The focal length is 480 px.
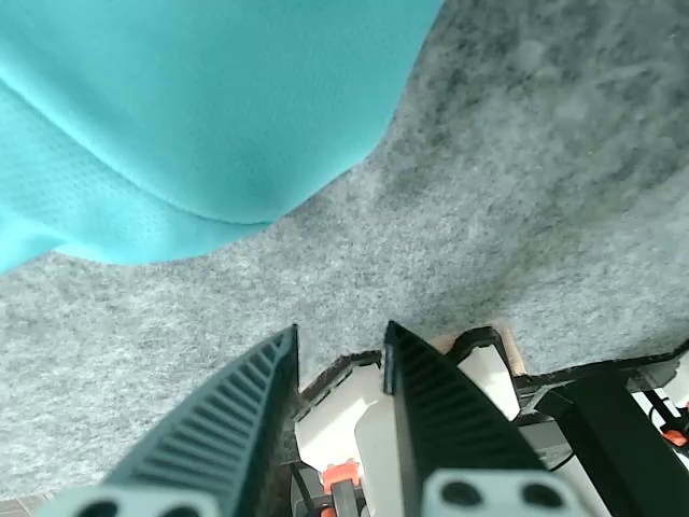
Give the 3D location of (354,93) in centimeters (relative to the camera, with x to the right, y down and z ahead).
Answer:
(0.3, -3.5, 10.1)

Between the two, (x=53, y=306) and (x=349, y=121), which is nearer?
(x=349, y=121)

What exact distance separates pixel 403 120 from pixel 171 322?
0.096 metres

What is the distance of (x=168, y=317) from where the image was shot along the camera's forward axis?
154 millimetres

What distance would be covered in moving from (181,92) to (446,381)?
79mm

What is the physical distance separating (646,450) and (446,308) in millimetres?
147

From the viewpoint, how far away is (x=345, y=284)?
16.0 cm

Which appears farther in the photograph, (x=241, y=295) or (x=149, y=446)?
(x=241, y=295)

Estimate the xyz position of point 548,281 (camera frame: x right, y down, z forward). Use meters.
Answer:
(0.082, 0.008, 0.193)

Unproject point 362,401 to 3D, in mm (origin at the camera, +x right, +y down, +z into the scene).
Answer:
(8, 57, 198)

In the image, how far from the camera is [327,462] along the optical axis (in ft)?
0.734

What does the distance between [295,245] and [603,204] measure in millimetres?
107

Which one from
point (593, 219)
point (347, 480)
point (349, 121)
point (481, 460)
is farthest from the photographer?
point (347, 480)

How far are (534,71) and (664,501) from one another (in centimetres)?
21.4

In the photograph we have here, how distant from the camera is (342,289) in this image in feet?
0.529

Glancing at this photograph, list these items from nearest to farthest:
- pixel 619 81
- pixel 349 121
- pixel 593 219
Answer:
pixel 349 121
pixel 619 81
pixel 593 219

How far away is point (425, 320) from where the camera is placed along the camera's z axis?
18.7 cm

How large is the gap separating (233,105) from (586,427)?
25.1 centimetres

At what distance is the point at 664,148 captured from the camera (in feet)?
0.510

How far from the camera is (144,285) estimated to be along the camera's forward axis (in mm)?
143

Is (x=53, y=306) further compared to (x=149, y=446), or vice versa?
(x=53, y=306)

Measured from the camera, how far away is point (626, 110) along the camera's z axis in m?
0.140

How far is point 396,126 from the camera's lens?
12.4 centimetres
